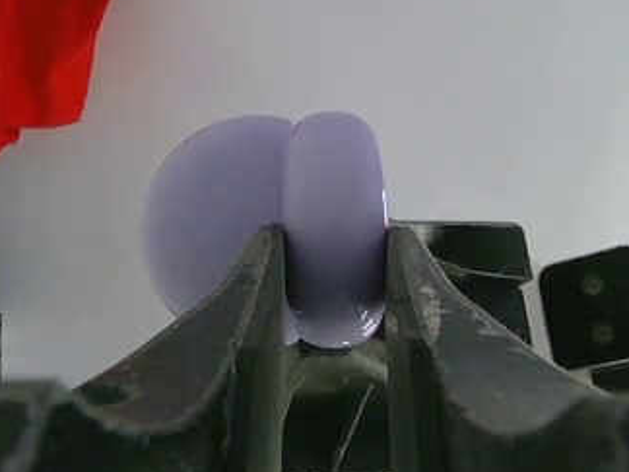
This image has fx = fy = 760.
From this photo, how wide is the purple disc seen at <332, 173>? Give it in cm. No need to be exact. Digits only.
2
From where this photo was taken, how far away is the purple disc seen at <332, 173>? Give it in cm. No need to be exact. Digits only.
14
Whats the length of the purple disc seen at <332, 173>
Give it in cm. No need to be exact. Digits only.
5
